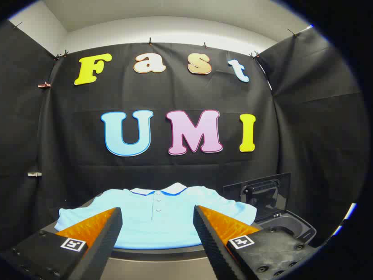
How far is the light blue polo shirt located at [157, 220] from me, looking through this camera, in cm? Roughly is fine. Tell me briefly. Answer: About 23 cm.
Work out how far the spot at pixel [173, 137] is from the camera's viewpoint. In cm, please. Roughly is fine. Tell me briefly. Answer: It's roughly 92 cm from the lens.
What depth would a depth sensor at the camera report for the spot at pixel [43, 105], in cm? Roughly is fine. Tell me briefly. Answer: The camera is 63 cm from the spot at pixel [43, 105].
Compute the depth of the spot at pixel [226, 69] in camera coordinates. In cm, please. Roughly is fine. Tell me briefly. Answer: Approximately 109 cm.
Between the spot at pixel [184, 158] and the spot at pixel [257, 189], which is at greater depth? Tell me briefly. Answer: The spot at pixel [184, 158] is further.
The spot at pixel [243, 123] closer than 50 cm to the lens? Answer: No.
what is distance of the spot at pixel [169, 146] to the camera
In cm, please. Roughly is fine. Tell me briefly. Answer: 91 cm or so.
